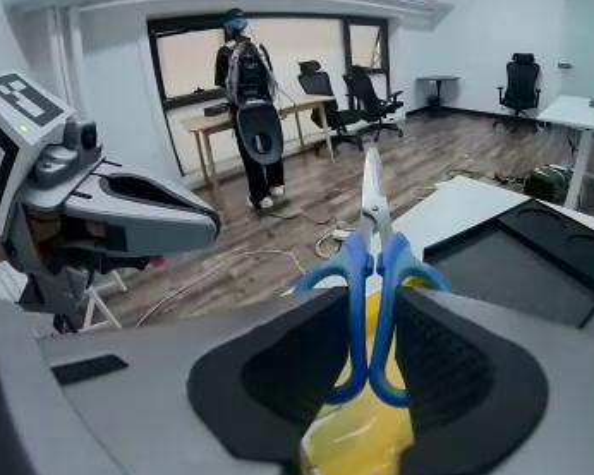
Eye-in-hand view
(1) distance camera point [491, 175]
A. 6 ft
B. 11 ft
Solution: A.
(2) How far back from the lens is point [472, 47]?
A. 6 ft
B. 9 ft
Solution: B.
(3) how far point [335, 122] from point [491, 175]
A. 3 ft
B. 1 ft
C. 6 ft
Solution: C.
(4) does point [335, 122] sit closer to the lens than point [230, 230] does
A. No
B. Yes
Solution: A.
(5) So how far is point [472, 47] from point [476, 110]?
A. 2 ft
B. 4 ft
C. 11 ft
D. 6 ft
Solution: B.
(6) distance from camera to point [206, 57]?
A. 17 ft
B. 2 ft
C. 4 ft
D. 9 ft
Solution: D.
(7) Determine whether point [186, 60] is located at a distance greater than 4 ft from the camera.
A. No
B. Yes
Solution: B.
